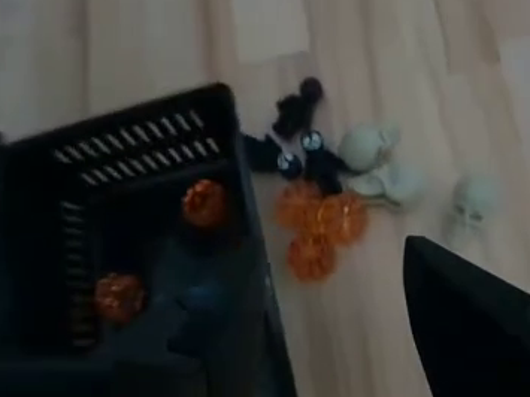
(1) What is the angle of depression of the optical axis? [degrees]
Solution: 71°
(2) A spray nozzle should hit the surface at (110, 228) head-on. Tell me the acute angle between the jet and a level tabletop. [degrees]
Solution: 90°
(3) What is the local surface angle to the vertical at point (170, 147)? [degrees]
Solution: 14°
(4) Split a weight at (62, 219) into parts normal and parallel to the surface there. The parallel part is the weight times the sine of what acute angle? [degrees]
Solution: 78°
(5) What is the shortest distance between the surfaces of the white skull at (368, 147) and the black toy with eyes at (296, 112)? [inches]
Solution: 1 inch
